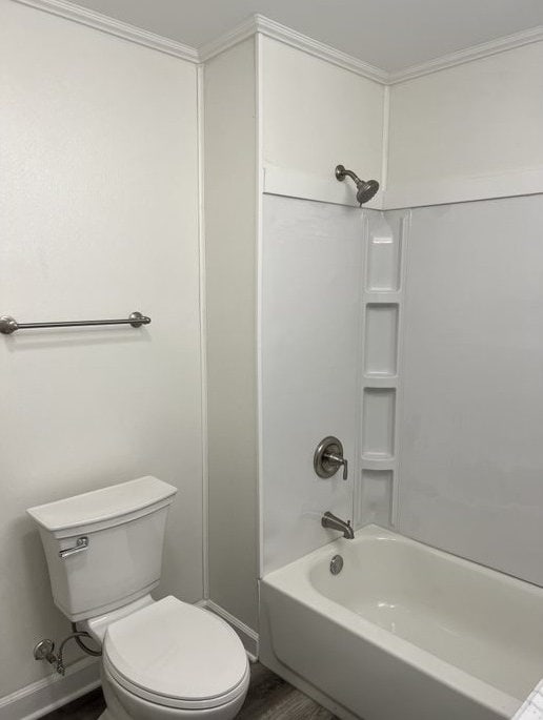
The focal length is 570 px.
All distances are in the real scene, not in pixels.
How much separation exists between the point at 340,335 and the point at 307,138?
77 cm

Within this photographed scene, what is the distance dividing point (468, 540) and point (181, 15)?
215cm

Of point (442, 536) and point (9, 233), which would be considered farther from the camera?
point (442, 536)

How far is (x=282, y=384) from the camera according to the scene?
7.00 ft

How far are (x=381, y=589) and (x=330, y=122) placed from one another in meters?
1.91

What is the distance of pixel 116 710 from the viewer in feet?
5.72

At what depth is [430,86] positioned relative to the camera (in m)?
2.19

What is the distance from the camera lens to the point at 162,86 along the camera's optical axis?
2049 mm

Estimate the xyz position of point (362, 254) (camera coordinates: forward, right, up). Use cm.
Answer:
(237, 38, 44)

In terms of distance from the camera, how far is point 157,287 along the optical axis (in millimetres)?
2129

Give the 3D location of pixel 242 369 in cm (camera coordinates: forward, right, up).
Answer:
(212, -11, -4)

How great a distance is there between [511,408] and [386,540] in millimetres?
794

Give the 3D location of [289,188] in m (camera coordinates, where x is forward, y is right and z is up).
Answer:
(2.03, 0.07, 0.61)

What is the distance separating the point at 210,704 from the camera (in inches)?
58.6

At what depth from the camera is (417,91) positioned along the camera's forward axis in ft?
7.34

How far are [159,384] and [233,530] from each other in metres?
0.65

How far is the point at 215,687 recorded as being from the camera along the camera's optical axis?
1517 millimetres

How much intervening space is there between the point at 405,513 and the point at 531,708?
4.82ft

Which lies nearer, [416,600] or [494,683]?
[494,683]

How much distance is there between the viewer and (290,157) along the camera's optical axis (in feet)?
6.65
